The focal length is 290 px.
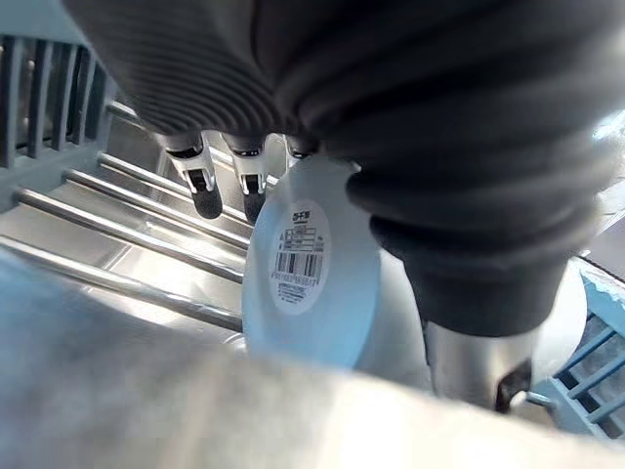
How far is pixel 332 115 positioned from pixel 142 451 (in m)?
0.074

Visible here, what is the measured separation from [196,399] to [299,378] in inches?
0.89

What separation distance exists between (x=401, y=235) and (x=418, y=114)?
0.024 meters

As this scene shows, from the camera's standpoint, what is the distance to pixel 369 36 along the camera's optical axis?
0.045 meters

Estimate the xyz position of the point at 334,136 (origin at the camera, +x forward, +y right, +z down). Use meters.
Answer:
(0.061, 0.003, -0.022)

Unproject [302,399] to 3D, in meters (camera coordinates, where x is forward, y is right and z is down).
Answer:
(0.067, -0.004, 0.035)

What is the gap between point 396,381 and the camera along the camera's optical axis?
82mm

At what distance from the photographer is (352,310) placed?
8.2cm

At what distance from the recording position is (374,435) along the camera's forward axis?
0.063 m

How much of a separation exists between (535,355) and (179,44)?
0.440 ft

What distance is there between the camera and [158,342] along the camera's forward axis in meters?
0.074

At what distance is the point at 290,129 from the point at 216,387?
0.243 feet

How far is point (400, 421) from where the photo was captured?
65 mm

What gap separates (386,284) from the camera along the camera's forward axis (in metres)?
0.076

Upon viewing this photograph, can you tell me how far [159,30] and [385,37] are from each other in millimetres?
45

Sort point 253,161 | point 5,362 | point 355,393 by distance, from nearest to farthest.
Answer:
point 5,362 → point 355,393 → point 253,161

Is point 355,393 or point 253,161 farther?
point 253,161

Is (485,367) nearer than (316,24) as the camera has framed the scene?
No

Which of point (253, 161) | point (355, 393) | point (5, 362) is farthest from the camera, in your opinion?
point (253, 161)

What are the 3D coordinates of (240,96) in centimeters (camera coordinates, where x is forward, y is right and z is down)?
(7.4, -2.0, -3.7)

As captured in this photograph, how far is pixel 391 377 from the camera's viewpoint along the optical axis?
8.1 cm

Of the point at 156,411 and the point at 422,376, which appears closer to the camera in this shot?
the point at 156,411

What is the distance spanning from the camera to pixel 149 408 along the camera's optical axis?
0.061 m
